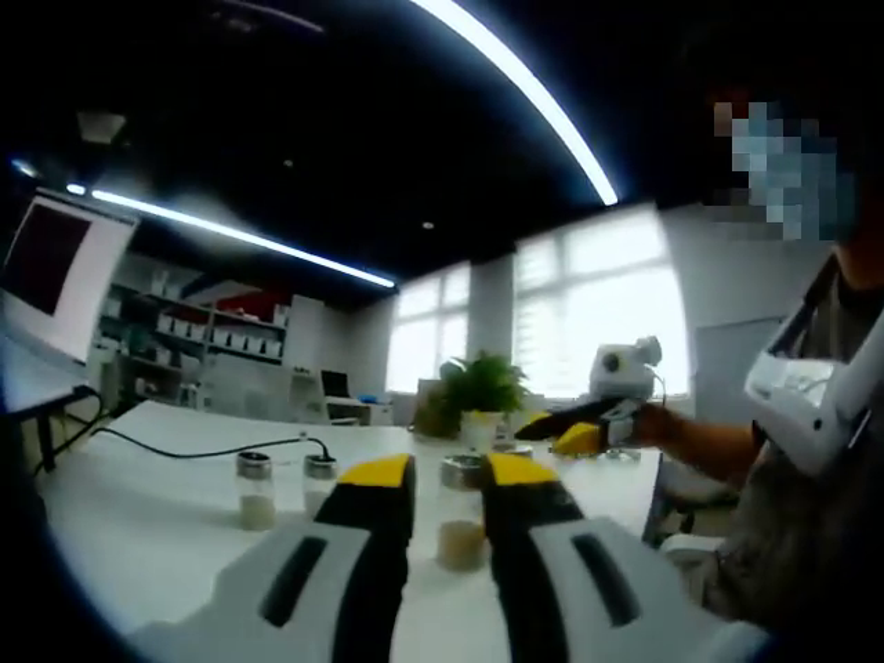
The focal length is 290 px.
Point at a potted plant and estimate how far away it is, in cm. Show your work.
Position in the image: (479, 390)
Edge pixels: (440, 383), (503, 416)
Size in the image = √((503 - 440)² + (416 - 383)²) = 71 px
Actual size ≈ 28.7 cm
Distance = focal length · actual size / size in the image = 290 · 28.7 / 71 = 117.2 cm
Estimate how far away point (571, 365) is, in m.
2.470
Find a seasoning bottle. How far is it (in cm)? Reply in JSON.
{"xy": [253, 466], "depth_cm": 23.8}
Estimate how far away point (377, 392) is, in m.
4.698
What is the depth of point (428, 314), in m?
4.162
